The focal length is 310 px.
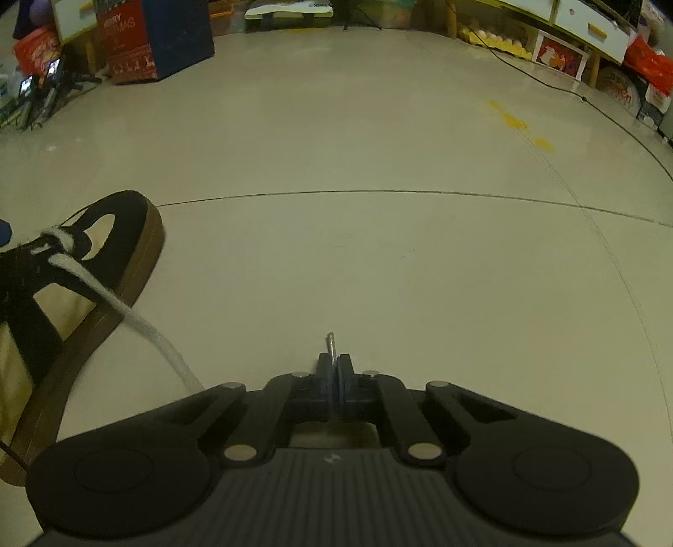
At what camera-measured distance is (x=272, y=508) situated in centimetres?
4.1

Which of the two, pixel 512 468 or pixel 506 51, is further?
pixel 506 51

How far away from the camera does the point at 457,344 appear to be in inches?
6.88

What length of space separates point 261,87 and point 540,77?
846 mm

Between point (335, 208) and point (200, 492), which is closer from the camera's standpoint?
point (200, 492)

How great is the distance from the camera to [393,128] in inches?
12.57

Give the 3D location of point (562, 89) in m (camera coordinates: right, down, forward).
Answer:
(0.686, -0.584, 0.598)

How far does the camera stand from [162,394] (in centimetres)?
15.2

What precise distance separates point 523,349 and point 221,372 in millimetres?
185

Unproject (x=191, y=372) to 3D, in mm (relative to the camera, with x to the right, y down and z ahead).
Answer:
(-81, 50, 162)

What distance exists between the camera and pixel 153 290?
0.630 ft

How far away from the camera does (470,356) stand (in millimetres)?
170

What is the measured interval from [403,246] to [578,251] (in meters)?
0.18

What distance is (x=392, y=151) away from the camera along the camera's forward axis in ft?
0.95

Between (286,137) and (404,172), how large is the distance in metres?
0.13

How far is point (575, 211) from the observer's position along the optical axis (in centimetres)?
25.7

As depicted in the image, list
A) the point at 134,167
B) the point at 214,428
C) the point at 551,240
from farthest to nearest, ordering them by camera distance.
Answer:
the point at 134,167 → the point at 551,240 → the point at 214,428

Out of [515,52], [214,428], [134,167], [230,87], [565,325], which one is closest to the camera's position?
[214,428]

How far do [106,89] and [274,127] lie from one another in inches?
25.79

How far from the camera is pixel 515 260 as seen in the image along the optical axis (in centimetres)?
21.3

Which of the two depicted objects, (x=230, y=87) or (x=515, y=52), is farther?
(x=515, y=52)

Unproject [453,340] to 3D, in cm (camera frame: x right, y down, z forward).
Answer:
(7.3, 3.3, 17.7)

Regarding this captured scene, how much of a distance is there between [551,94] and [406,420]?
0.88m
